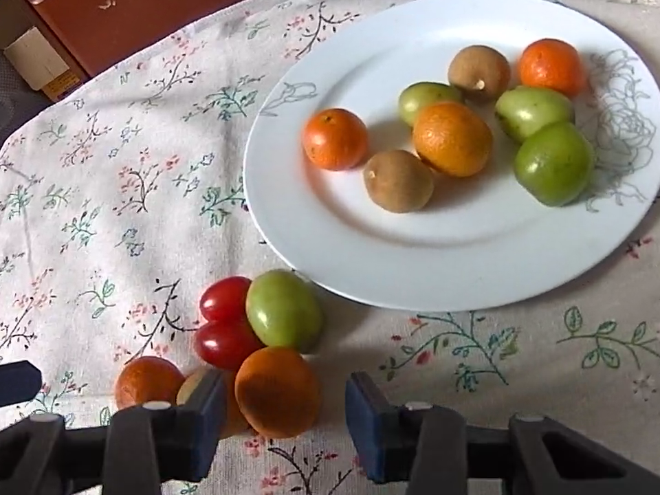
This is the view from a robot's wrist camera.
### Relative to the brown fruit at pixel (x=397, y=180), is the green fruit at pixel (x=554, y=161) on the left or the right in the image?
right

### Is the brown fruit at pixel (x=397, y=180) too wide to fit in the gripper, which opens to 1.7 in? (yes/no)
No

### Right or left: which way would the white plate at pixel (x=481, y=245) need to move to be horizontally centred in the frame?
left

